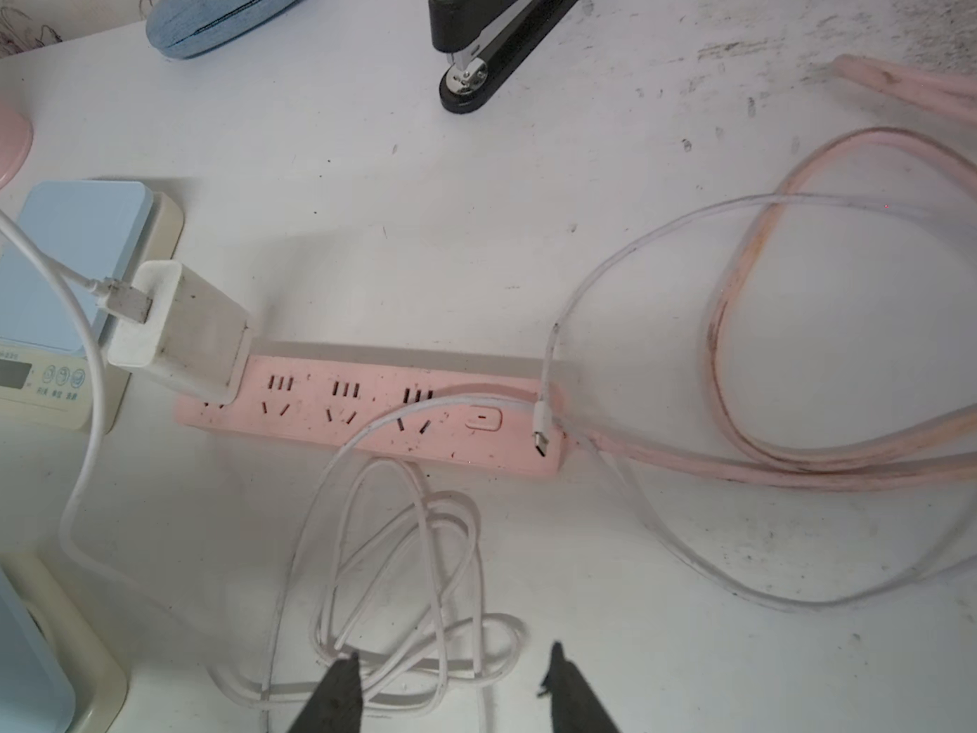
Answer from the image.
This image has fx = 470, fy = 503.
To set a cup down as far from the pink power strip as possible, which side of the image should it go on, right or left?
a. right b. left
a
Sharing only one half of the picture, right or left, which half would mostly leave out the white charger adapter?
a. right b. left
a
